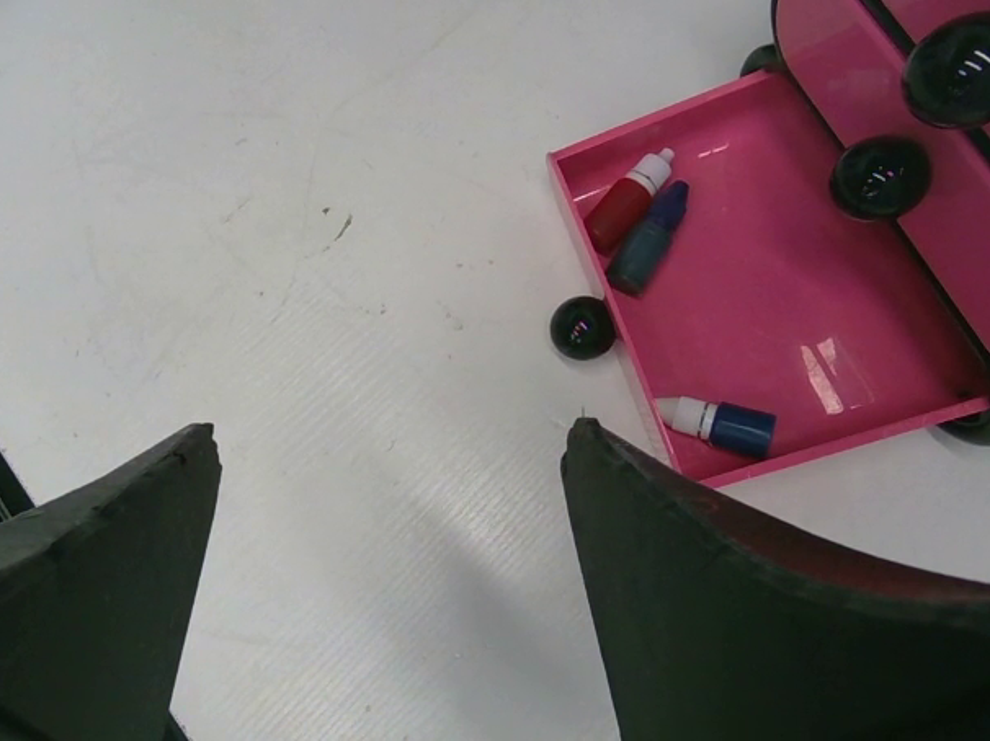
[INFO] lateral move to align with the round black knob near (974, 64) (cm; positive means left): -15.7
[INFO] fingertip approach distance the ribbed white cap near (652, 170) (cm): 20.4
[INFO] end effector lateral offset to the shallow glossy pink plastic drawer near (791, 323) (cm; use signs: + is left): -18.2
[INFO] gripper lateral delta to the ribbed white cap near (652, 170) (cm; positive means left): -12.5
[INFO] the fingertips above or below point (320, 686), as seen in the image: above
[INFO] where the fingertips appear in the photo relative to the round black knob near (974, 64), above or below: below
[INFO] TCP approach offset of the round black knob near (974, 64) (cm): 9.9
